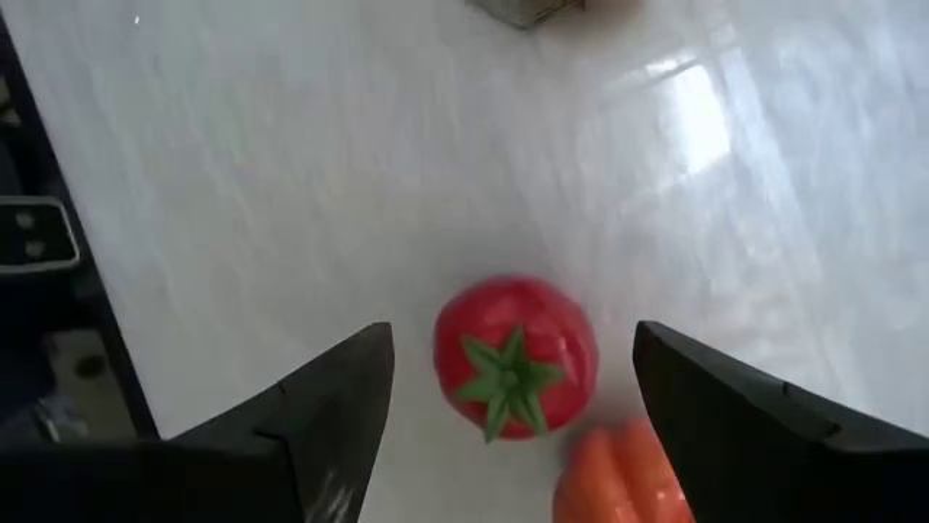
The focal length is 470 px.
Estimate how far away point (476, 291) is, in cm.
19.1
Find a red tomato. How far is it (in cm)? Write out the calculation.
Pixel: (517, 356)
Endpoints: (441, 388), (589, 326)
Size in the image = √((589 - 441)² + (388 - 326)²) = 160 px
Actual size ≈ 6.3 cm
Depth = focal length × actual size / size in the image = 470 × 6.3 / 160 = 18.5 cm
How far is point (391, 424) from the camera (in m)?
0.266
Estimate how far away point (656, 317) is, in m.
0.223
